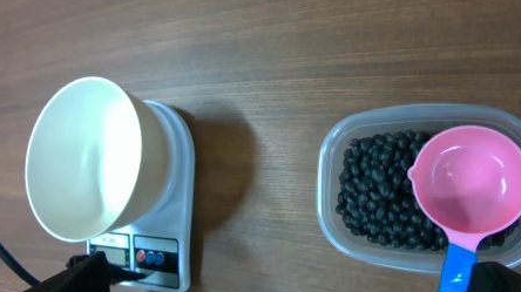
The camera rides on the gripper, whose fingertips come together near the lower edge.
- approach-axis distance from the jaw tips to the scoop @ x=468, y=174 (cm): 17.2
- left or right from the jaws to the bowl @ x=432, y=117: right
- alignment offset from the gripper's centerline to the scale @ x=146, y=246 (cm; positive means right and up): -17.2, -22.0
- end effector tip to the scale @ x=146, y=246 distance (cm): 38.9
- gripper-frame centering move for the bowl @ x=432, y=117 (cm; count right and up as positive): 10.3, -3.3
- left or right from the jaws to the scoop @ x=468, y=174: right
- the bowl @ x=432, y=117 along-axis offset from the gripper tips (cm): 19.7
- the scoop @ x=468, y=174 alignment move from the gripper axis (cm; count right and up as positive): 12.7, -6.7
